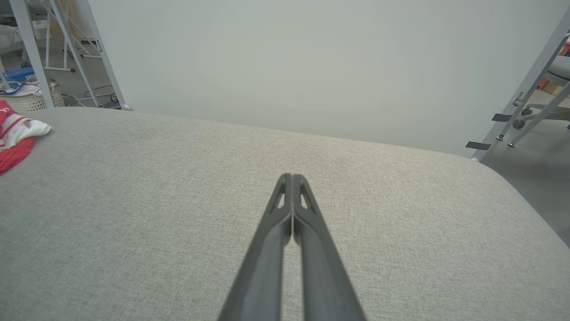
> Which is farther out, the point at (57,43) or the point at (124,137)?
The point at (57,43).
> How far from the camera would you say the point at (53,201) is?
26.3 centimeters.
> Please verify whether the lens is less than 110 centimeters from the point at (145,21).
Yes.
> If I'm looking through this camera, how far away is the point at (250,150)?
37.8 centimeters.
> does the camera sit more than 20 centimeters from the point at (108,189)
Yes.
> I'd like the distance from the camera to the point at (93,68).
187.3 centimeters.
